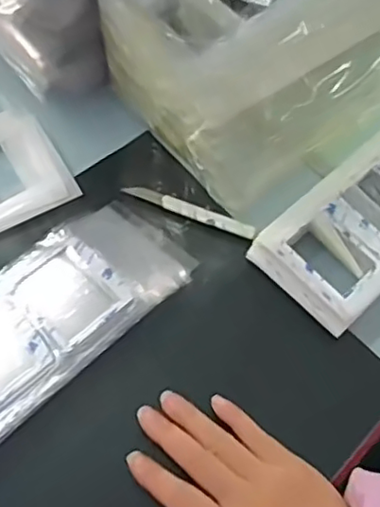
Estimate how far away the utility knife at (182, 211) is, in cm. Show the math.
Opposite edges: (124, 187), (255, 235)
Actual size across the line of sight ~ 10.8 cm
Size in the image = sqrt((255 - 124)**2 + (235 - 187)**2) = 140 px
Focal length ~ 630 px
Depth = focal length * actual size / size in the image = 630 * 10.8 / 140 = 48.6 cm
